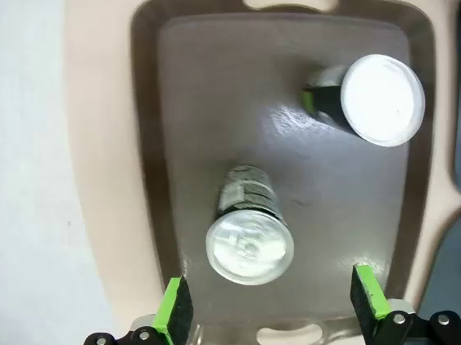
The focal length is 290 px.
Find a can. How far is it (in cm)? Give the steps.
Pixel: (250, 244)
Opposite edges: (206, 241), (281, 214)
Span in pixels = sqrt((281 - 206)^2 + (241 - 214)^2) = 80 px
Real span: about 4.9 cm
Distance = focal length * real span / span in pixels = 290 * 4.9 / 80 = 17.8 cm
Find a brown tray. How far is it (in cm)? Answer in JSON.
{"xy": [229, 72], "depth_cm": 24.7}
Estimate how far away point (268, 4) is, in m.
0.226
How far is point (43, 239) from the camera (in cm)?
29.5
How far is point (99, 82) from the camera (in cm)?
23.9
